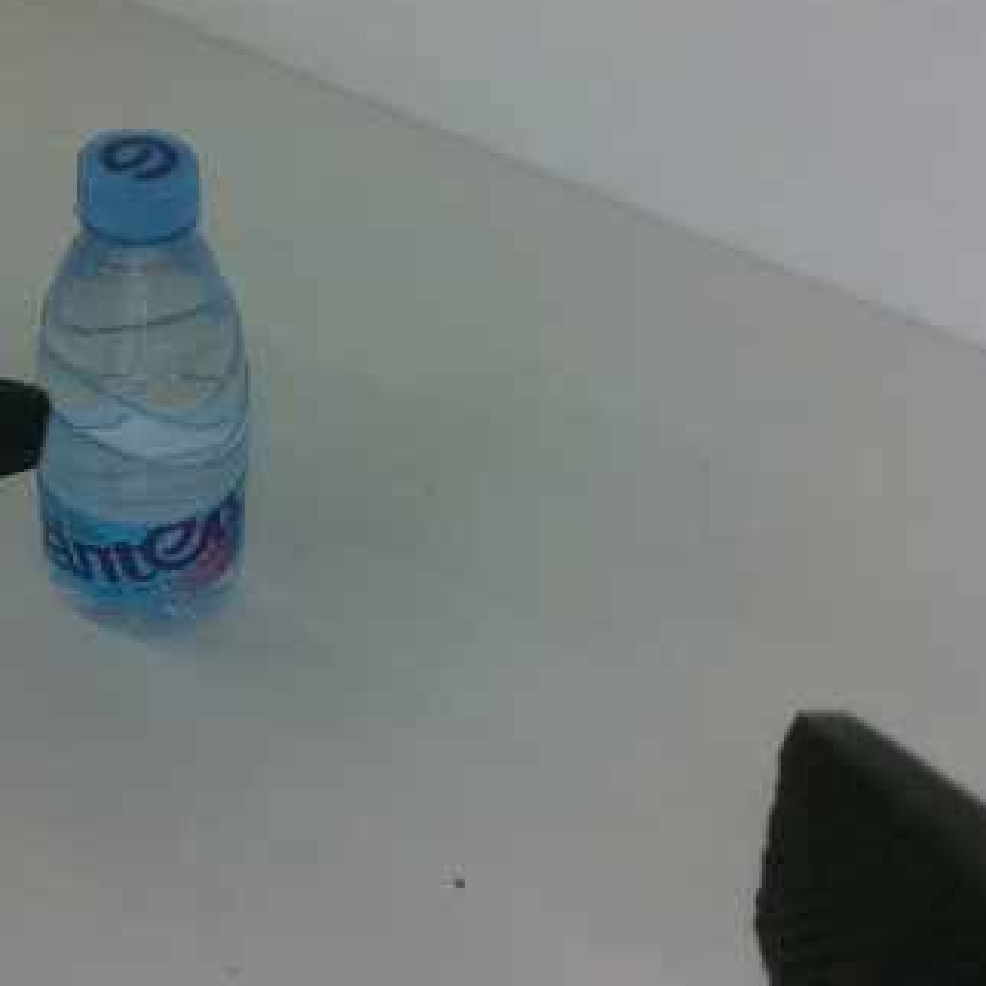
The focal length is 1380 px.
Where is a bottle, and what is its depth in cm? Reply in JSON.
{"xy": [145, 390], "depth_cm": 38.4}
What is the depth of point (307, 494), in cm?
50.6
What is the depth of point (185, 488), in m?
0.409
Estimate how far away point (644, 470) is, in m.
0.522
